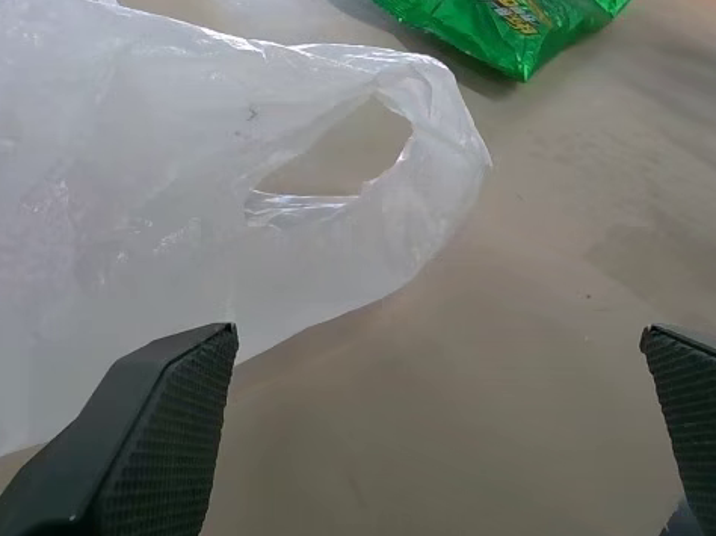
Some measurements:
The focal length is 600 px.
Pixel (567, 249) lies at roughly 21.5 cm from the camera.
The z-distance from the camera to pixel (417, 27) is 29.3 cm.
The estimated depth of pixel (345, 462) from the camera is 14.3 cm.
